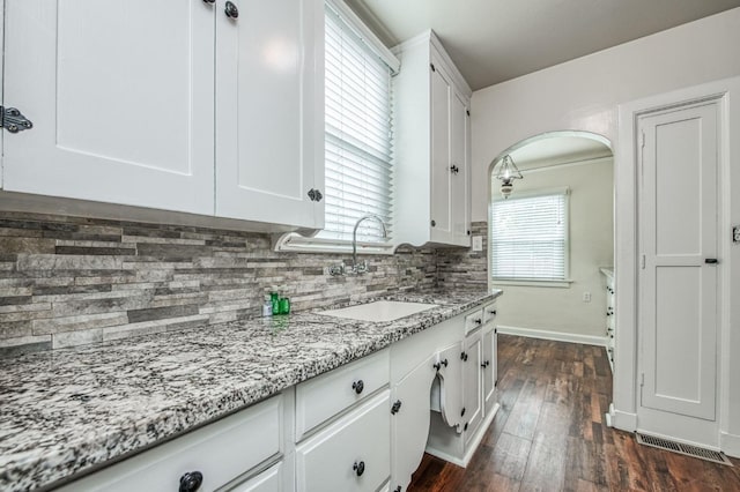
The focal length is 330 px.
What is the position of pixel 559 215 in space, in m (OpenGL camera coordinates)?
(2.59, 0.42, -4.49)

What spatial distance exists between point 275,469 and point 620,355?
239cm

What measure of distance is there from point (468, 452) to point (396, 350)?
45.1 inches

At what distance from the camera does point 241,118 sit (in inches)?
38.7

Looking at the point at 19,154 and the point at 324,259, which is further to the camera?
the point at 324,259

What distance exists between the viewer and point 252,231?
1332 mm

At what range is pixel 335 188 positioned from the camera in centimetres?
177

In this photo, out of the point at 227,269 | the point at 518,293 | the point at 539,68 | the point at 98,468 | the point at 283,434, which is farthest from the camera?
the point at 518,293

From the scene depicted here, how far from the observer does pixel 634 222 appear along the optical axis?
215 cm

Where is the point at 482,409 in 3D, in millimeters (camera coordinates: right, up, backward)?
(726, -1053, -2109)

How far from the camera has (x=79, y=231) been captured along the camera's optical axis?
89cm

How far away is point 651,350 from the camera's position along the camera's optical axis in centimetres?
210

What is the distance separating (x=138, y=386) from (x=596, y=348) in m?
4.80

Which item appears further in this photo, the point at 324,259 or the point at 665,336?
the point at 665,336

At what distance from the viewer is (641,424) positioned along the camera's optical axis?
2113mm

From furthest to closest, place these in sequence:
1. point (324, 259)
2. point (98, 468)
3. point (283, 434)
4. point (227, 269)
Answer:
point (324, 259) → point (227, 269) → point (283, 434) → point (98, 468)

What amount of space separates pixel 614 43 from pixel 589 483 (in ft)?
8.85

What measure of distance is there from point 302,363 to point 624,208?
7.81 ft

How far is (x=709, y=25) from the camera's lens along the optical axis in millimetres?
1998

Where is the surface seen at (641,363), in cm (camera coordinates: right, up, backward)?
(177, -76, -213)

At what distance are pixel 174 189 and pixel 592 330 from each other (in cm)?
491

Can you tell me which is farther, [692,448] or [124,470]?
[692,448]

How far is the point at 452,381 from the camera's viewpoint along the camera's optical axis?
1.66 m
